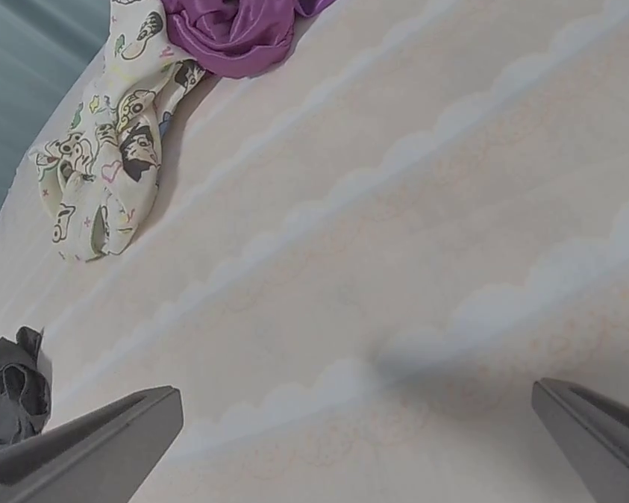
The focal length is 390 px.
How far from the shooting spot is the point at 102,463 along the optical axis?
66mm

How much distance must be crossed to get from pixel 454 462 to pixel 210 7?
30.4 centimetres

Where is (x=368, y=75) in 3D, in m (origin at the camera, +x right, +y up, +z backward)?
(0.028, 0.093, -0.190)

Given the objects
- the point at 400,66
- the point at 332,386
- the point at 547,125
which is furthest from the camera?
the point at 400,66

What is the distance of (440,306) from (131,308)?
22.4cm

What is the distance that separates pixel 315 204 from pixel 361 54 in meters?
0.094

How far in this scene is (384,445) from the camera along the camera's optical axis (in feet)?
0.401

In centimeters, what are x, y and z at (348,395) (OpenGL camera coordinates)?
(1.2, -5.2, -13.7)

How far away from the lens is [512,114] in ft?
0.421

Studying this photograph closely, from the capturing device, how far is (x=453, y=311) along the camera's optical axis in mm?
122

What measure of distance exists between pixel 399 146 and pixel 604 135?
0.270 ft

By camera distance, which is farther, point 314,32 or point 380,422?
point 314,32

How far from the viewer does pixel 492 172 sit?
128 millimetres

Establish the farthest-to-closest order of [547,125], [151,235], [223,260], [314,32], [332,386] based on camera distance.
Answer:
[151,235]
[314,32]
[223,260]
[332,386]
[547,125]

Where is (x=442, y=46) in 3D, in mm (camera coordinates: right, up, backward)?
(61, 97, -162)

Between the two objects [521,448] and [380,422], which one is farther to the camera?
[380,422]

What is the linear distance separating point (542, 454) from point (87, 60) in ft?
6.346

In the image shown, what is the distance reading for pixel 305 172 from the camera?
0.194 metres

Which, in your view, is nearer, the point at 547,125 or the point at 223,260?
the point at 547,125

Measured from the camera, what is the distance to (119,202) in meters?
0.271

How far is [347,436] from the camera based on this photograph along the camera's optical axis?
132mm

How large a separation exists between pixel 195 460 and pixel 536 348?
0.158m

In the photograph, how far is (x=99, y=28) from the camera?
4.403 ft
